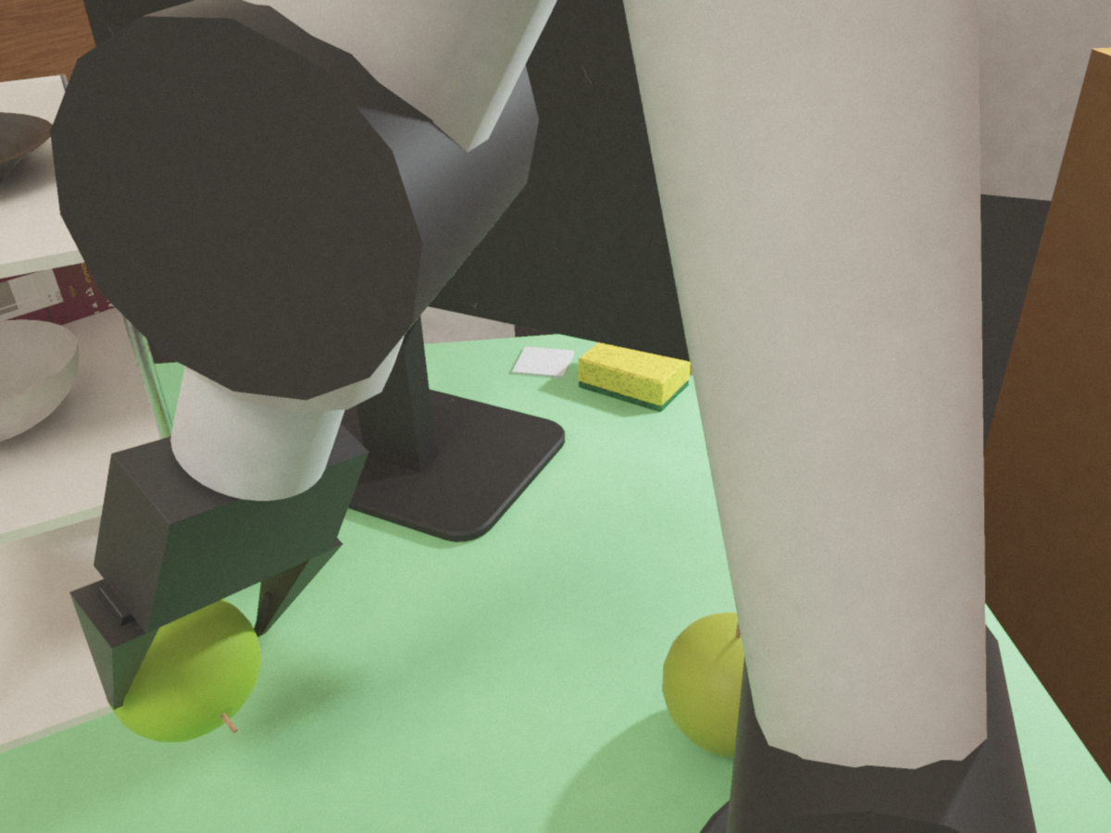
In camera coordinates, the tile located at (543, 362) has a depth of 909 mm.
In camera coordinates, the sponge located at (632, 376) has a depth of 829 mm.
In camera coordinates, the spot at (937, 631) has a depth of 280 mm.
